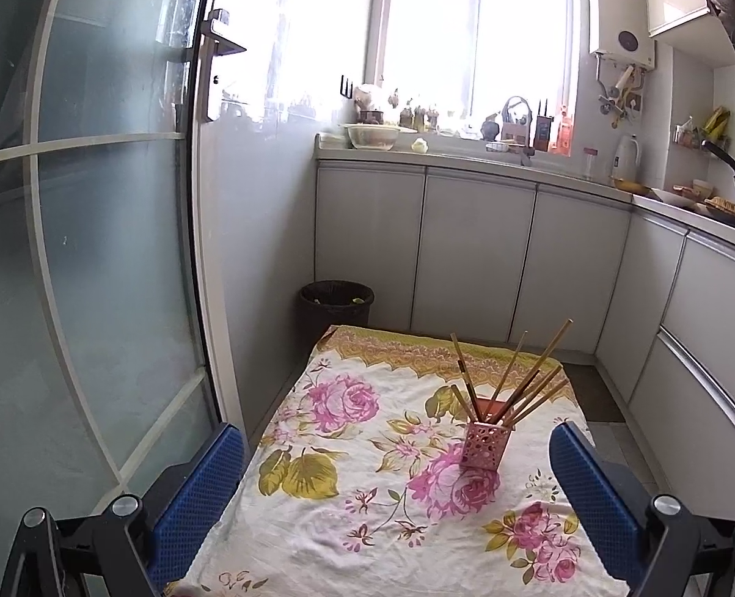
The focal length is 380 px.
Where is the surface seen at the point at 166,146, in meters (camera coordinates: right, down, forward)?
(-0.267, -0.201, 0.417)

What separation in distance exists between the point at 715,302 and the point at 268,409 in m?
1.335

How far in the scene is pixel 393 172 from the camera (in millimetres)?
1295

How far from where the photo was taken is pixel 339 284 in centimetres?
141.7

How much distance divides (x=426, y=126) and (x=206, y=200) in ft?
4.999

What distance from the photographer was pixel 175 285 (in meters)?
0.492

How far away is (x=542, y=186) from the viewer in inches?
47.51

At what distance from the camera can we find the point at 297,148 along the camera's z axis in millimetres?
1146

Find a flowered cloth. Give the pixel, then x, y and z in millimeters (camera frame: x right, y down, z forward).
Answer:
[374,582], at (1, 352, 372)

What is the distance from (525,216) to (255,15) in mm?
1088

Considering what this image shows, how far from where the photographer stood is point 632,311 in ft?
3.648

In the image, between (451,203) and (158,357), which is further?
(451,203)

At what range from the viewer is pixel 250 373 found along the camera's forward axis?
1000 millimetres

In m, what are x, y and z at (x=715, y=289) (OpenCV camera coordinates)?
(0.884, -0.043, 0.656)

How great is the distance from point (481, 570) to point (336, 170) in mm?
1283

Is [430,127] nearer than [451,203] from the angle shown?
No

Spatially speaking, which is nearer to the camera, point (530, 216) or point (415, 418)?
point (415, 418)

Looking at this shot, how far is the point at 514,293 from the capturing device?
1.374 m
